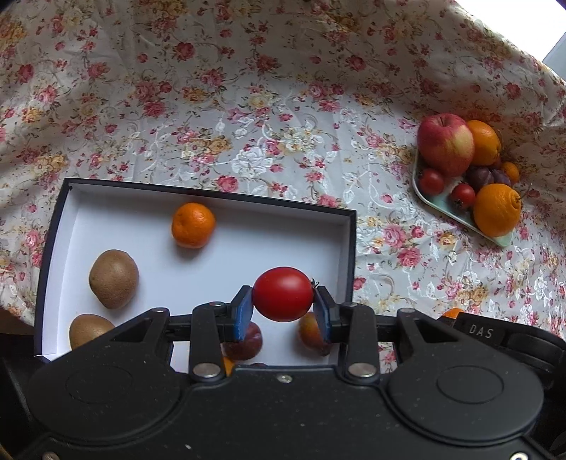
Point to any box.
<350, 255>

